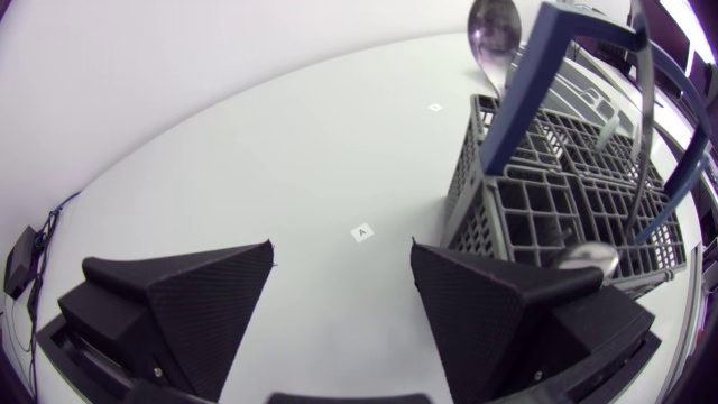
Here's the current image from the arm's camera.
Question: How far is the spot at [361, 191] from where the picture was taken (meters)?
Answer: Approximately 0.266m.

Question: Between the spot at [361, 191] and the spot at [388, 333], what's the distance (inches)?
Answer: It's about 5.7in.

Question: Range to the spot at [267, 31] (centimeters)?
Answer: Its depth is about 39.8cm.

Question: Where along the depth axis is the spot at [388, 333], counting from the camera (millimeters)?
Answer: Approximately 173mm.

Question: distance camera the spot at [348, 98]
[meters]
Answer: Maybe 0.385m.

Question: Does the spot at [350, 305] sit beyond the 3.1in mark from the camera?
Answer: Yes

